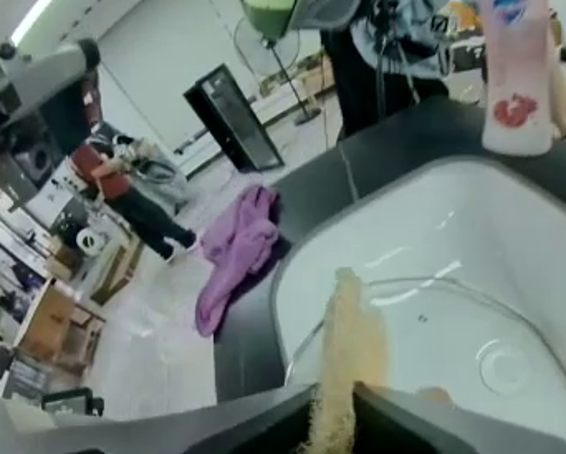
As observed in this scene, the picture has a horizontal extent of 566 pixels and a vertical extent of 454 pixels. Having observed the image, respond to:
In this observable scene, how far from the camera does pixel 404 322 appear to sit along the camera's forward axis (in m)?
0.27

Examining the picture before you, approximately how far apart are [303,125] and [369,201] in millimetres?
3152

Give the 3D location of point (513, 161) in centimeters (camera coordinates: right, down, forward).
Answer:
(24.7, -8.4, 20.2)

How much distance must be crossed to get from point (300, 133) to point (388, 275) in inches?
117.67

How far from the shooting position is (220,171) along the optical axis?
3.54 metres

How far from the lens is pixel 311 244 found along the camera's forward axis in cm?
31.5

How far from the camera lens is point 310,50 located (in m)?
3.57

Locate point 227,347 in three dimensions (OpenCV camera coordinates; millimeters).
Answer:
(-64, 127, 255)

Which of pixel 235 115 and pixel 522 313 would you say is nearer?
pixel 522 313

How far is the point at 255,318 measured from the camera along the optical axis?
26.2 centimetres

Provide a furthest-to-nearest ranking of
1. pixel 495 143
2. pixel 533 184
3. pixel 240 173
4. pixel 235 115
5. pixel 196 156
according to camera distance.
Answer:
pixel 196 156, pixel 240 173, pixel 235 115, pixel 495 143, pixel 533 184

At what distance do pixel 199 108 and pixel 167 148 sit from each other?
2.13 metres

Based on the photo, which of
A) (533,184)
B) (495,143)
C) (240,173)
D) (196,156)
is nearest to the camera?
(533,184)

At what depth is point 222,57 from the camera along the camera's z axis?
3570 millimetres

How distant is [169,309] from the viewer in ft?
6.76

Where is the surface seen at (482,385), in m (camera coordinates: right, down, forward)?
(0.218, 0.176, 0.187)

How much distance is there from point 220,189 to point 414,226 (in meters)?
2.95

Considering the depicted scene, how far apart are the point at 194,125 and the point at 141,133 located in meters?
0.89

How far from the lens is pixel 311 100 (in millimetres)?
3532

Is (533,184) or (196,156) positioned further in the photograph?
(196,156)

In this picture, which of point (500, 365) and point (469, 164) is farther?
point (469, 164)

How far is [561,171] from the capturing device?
0.518 feet

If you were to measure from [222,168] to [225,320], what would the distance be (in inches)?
139.18
